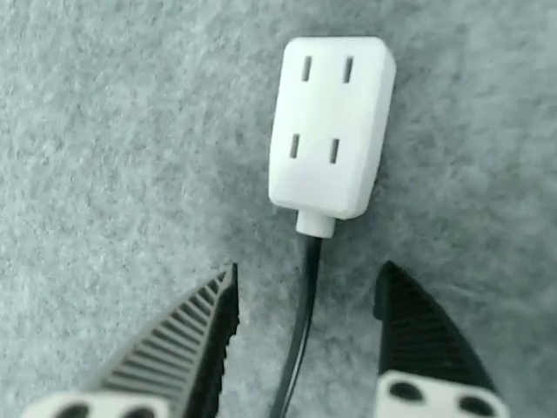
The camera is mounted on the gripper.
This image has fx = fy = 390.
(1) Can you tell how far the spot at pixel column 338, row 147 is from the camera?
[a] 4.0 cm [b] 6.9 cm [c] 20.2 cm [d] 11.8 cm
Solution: d
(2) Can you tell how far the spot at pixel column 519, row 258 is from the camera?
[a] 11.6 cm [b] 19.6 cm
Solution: a
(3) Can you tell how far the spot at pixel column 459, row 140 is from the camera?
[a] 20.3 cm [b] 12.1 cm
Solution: b
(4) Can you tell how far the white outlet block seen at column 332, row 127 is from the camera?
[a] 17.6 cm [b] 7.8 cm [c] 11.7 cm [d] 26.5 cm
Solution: c
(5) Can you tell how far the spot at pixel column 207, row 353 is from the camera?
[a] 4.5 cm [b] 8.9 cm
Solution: b
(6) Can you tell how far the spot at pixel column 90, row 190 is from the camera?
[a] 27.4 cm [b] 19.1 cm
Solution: b
